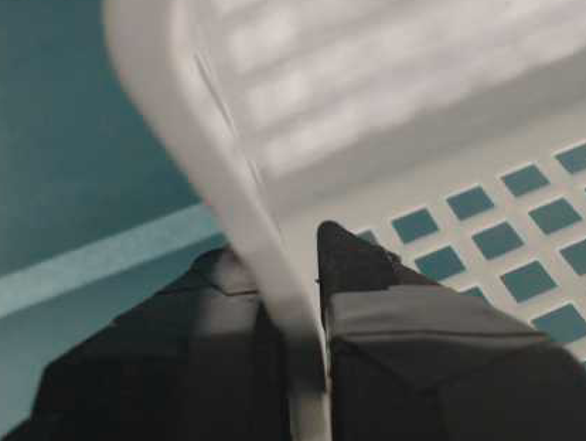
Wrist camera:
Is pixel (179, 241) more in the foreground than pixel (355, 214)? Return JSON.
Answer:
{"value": false}
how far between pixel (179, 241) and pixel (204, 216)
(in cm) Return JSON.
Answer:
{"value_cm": 1.1}
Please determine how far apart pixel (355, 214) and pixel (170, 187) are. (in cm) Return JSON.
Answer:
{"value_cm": 6.4}
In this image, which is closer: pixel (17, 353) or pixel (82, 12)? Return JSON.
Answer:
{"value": "pixel (82, 12)"}
